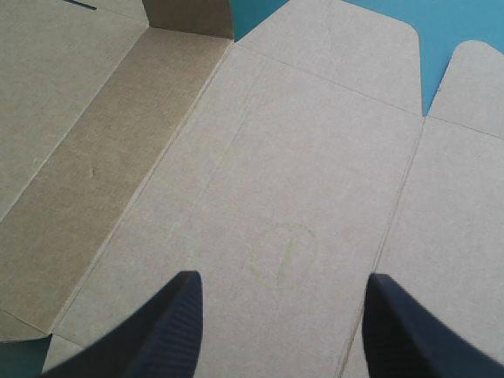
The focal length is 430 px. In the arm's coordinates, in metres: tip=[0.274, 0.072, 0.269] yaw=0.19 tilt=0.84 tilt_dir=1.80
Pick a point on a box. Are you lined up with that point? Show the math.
Box: at (288, 157)
Where the gripper would land if it went straight down: (290, 367)
Error right in the image ≈ -0.002 m
Error up in the image ≈ 0.162 m
Image right, in the arm's axes = (cos(yaw), sin(yaw)) = (cos(0.19), sin(0.19)) = (0.982, 0.189)
Image up, in the arm's axes = (-sin(yaw), cos(yaw)) = (-0.189, 0.982)
Move = error right × image right + error up × image up = -0.002 × (0.982, 0.189) + 0.162 × (-0.189, 0.982) = (-0.033, 0.159) m
New position = tip + move = (0.274, 0.072) + (-0.033, 0.159) = (0.241, 0.231) m
Distance to move = √((-0.033)² + 0.159²) = 0.162 m
Lined up (within 0.02 m)? 0.162 ≥ 0.02, so no
